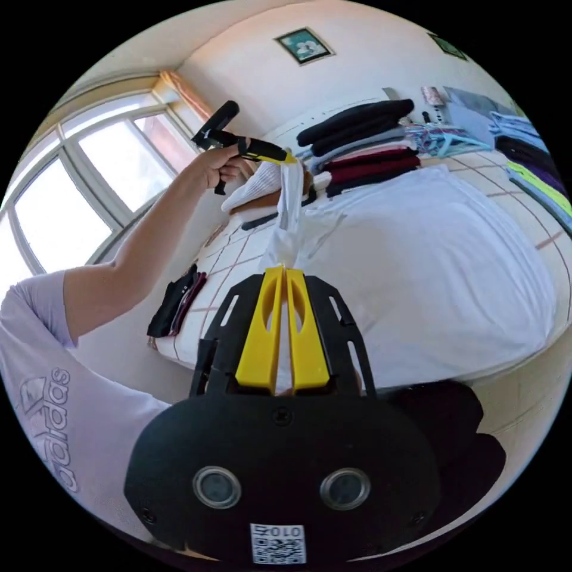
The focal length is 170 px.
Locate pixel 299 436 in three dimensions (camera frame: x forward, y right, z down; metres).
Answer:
(0.040, 0.005, 0.044)

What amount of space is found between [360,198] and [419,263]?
0.323 m

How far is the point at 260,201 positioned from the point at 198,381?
721mm

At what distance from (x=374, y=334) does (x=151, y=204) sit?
1508 mm

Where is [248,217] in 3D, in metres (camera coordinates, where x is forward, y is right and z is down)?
(0.724, -0.164, -0.355)

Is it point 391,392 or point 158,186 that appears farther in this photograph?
point 158,186

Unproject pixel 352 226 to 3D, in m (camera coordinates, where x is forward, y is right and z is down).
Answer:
(0.365, 0.165, -0.160)

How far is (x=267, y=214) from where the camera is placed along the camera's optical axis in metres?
0.691

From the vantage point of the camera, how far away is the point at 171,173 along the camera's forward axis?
1.159 meters

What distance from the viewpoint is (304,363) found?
6.6cm

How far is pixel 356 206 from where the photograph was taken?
41.8cm

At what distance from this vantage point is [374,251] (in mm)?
285

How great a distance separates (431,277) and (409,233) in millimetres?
116

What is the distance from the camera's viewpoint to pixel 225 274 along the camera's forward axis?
613 millimetres

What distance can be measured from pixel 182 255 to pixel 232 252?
654mm

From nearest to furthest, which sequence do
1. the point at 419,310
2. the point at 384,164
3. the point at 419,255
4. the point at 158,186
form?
1. the point at 419,310
2. the point at 419,255
3. the point at 384,164
4. the point at 158,186

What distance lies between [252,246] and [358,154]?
51.0 centimetres

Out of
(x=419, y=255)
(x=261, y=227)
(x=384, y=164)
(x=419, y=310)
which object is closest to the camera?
(x=419, y=310)

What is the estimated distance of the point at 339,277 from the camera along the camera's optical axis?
296mm

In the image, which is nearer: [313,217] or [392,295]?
[392,295]

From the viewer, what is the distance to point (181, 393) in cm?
94.0

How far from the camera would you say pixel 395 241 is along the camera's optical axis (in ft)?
0.890

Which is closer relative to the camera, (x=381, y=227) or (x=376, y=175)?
(x=381, y=227)
